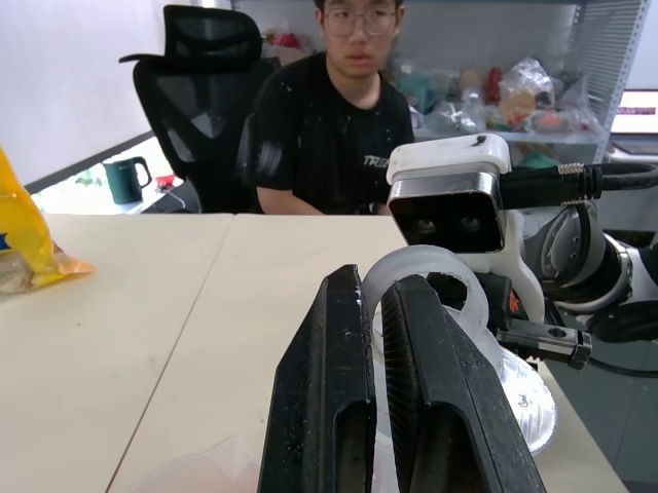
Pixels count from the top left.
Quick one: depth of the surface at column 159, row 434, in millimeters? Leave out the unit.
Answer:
325
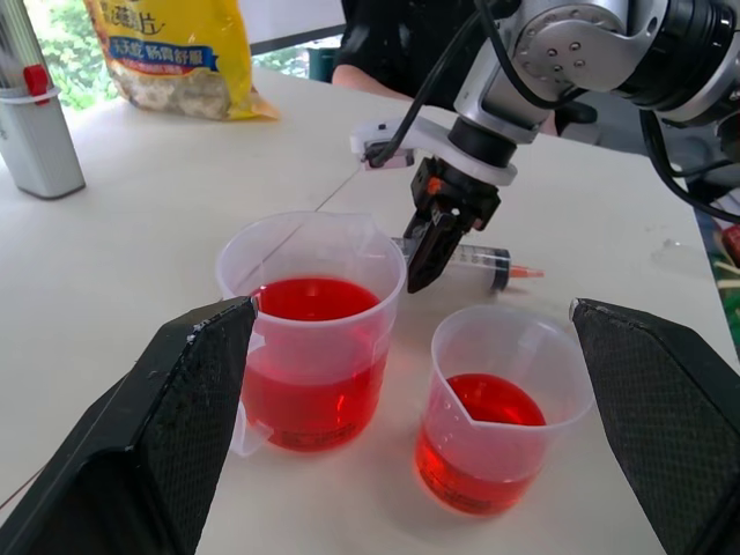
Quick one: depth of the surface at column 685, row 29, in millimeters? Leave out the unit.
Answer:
226
